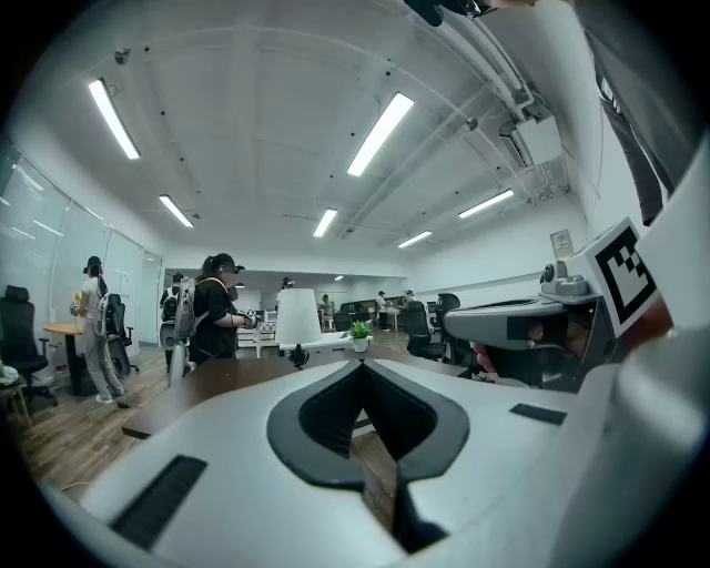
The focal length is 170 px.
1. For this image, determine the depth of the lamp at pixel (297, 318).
It's 509 millimetres away.
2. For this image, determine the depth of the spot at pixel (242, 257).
It's 3983 millimetres away.
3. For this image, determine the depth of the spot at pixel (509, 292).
It's 3421 millimetres away.
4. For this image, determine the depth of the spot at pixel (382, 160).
It's 2570 millimetres away.
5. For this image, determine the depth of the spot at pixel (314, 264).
It's 4871 millimetres away.
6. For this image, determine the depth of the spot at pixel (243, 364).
It's 794 millimetres away.
